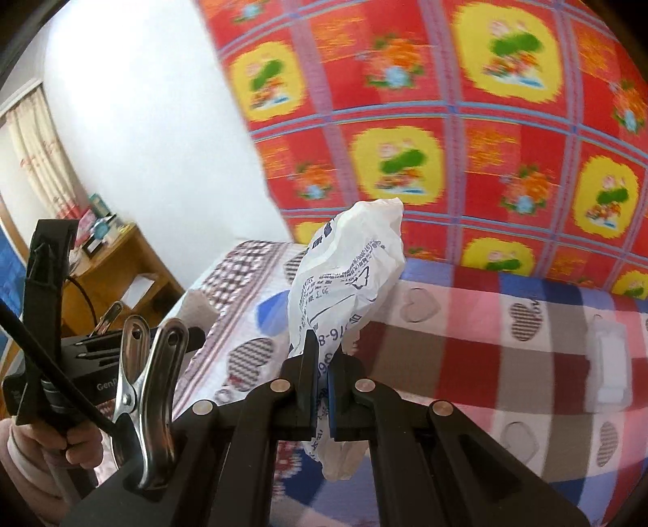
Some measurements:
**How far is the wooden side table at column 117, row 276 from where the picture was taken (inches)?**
It's 46.4 inches away.

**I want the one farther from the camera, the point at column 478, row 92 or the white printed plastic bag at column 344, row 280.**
Farther: the point at column 478, row 92

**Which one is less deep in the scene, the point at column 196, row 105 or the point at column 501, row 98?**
The point at column 501, row 98 is the nearer one.

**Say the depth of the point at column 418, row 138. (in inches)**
The depth is 9.3 inches.

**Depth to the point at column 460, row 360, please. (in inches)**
Estimated at 9.3 inches.

